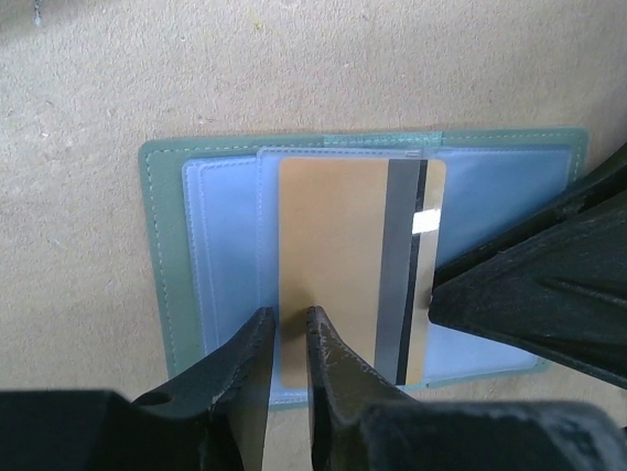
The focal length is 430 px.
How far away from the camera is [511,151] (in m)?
0.159

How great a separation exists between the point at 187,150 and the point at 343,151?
51 mm

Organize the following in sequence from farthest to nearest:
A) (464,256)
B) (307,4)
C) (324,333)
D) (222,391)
(464,256), (307,4), (324,333), (222,391)

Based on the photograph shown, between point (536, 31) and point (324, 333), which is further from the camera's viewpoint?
point (536, 31)

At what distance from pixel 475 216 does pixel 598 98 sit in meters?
0.069

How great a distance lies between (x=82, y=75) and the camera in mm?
127

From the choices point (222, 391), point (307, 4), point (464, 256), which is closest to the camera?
point (222, 391)

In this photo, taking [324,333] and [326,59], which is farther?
[326,59]

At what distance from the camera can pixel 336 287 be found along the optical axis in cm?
15.5

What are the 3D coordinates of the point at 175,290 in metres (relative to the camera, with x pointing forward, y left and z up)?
(0.148, 0.048, -0.019)

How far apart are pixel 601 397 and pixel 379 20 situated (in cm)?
20.2

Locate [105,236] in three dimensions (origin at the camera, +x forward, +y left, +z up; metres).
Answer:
(0.139, 0.068, 0.000)

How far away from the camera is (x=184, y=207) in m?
0.142

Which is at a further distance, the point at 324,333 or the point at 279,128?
the point at 279,128

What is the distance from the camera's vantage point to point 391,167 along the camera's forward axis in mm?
147

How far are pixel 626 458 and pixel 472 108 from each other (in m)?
0.144

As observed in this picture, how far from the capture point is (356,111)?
0.482 ft

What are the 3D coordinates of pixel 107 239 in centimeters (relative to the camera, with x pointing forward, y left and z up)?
(13.9, 6.7, -0.1)

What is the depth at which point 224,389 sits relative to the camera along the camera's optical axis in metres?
0.077

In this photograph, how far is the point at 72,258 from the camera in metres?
0.138

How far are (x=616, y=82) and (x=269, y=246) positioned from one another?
0.486 ft

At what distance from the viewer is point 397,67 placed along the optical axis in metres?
0.146

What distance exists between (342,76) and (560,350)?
0.367 feet
